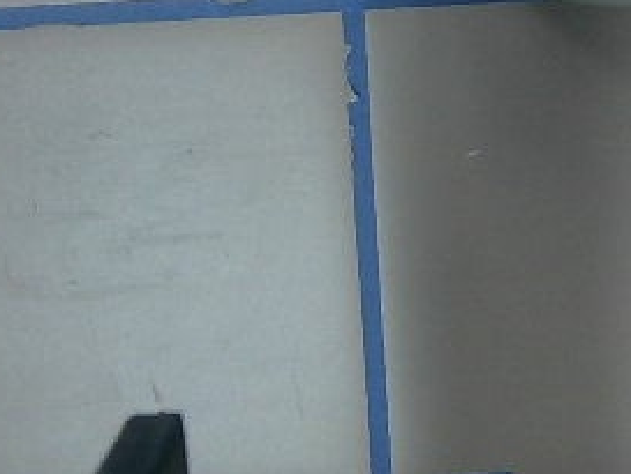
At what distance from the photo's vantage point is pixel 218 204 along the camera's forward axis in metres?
0.51

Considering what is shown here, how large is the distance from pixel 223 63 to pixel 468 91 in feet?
0.37

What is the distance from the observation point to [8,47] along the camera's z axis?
498 mm

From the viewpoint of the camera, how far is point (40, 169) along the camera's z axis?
20.10 inches

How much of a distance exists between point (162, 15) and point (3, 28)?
7.1 cm

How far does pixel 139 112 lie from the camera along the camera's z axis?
502mm

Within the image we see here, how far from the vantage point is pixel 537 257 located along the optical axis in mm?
507

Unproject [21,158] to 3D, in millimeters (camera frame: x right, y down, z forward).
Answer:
(-133, -36, 510)

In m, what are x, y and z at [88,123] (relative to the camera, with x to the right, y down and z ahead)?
(-0.102, -0.052, 0.504)

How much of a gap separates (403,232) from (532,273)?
0.07 metres

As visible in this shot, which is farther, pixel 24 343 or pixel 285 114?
pixel 24 343

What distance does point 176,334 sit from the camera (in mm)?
525

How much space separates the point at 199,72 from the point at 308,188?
0.07 meters

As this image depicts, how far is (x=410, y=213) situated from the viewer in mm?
505

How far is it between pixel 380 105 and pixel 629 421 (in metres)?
0.20

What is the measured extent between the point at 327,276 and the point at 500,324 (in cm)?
8.6

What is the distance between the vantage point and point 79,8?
19.38 inches

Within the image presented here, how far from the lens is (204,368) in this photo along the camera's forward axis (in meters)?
0.53

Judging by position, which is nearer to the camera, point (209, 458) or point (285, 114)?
point (285, 114)

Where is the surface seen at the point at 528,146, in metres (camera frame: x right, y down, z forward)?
(0.099, -0.042, 0.495)

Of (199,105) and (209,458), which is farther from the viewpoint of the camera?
(209,458)
